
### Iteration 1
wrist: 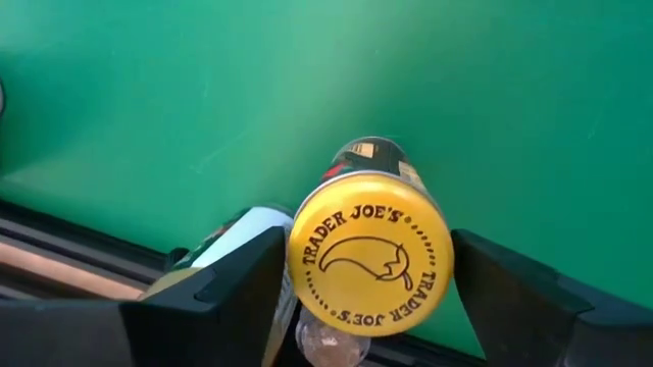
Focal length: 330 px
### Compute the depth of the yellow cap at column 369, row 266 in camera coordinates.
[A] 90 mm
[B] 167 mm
[A] 90 mm

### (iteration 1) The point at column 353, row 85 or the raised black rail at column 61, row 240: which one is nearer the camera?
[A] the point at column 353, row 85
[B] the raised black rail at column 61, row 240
[A] the point at column 353, row 85

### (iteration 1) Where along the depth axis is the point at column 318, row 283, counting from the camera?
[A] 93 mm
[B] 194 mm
[A] 93 mm


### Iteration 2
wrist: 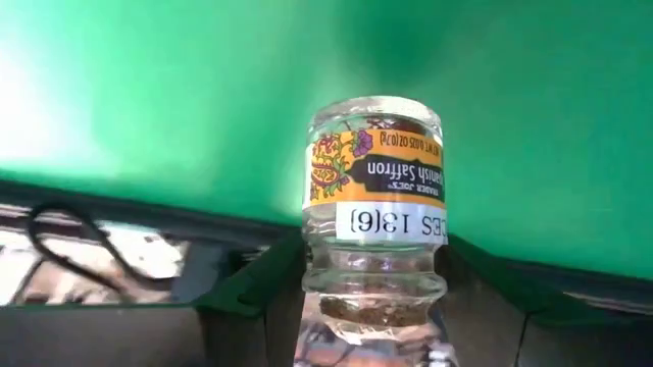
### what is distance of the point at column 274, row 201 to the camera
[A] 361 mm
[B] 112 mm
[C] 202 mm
[C] 202 mm

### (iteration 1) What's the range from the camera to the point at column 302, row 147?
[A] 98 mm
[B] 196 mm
[B] 196 mm

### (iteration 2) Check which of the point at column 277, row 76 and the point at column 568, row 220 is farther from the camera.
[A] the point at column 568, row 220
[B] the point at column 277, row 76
[A] the point at column 568, row 220

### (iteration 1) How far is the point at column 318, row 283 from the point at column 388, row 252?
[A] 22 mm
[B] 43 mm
[A] 22 mm

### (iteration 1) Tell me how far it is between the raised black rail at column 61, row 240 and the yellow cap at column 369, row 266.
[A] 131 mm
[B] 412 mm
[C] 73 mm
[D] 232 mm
[D] 232 mm

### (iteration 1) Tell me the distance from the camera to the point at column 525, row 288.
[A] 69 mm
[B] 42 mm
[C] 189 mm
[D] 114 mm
[A] 69 mm

